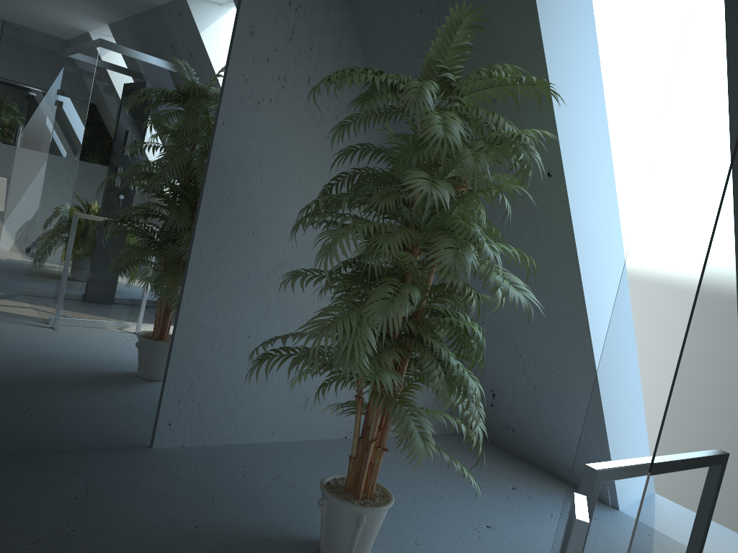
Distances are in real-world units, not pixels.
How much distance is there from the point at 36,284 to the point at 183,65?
3.59 feet

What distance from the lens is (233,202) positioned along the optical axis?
298 cm

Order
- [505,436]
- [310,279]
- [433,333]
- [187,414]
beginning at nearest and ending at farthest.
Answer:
1. [310,279]
2. [433,333]
3. [187,414]
4. [505,436]

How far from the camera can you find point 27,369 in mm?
2602

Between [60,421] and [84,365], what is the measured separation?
0.84ft

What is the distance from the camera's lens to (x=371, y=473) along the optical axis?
236cm

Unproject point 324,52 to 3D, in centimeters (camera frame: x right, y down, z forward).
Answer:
(-22, -110, 312)

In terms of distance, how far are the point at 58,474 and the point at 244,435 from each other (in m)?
0.95

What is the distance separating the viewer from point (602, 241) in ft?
9.54

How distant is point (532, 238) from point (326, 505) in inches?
59.6

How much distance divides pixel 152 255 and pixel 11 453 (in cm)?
99

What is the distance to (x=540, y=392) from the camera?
3.54 m

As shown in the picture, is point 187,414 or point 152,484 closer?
point 152,484

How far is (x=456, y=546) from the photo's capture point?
8.82ft

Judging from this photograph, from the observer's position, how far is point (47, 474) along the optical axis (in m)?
2.53

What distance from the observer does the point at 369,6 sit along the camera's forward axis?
3.04m

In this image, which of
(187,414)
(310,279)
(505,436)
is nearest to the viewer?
(310,279)

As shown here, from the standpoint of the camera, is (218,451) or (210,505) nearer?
(210,505)

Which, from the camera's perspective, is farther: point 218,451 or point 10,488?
point 218,451

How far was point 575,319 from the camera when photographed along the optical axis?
303 centimetres

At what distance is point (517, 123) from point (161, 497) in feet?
6.93

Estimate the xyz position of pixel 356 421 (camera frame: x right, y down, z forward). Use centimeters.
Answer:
(-5, 53, 235)

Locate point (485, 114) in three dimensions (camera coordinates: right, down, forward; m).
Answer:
(0.38, -0.53, 2.09)
